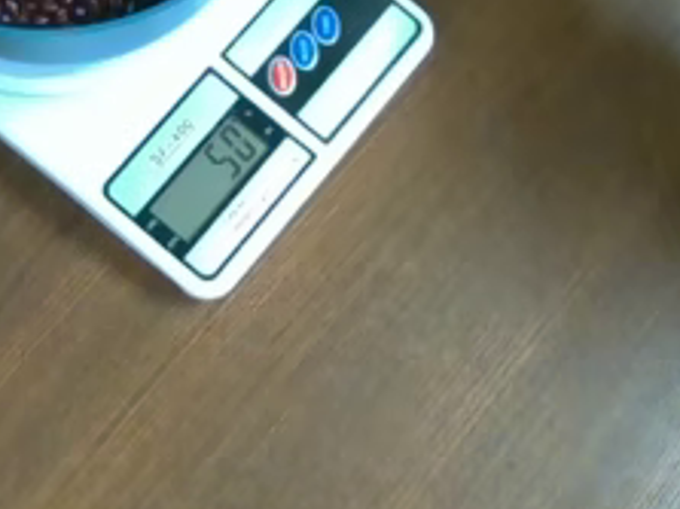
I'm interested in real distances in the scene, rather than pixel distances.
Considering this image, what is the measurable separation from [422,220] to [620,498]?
0.425 feet

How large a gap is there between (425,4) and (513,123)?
0.211ft

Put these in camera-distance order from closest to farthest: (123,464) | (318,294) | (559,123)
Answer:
1. (123,464)
2. (318,294)
3. (559,123)

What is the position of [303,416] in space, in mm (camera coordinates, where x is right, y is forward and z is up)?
(-15, 388, -62)

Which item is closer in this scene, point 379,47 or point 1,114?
point 1,114

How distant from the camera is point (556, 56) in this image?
44.3 centimetres

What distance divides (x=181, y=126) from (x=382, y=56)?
0.089m

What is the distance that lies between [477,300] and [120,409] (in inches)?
5.83

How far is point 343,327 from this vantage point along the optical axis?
399 mm

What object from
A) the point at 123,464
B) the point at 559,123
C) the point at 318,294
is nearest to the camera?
the point at 123,464

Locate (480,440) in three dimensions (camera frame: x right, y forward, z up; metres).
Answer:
(0.052, 0.397, -0.071)

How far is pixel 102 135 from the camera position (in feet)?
1.239

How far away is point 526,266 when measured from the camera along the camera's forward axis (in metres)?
0.418

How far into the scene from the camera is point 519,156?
16.90 inches

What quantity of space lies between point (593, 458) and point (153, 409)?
0.170m

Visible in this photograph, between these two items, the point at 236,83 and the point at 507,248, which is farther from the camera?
the point at 507,248

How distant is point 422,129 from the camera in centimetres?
42.5

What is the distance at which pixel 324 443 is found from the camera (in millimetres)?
386

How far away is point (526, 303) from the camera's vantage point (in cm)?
41.4

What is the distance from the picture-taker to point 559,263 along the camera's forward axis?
42.1 cm

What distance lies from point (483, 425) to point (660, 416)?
0.070 m

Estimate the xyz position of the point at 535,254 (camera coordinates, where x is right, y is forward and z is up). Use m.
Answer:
(0.077, 0.420, 0.000)
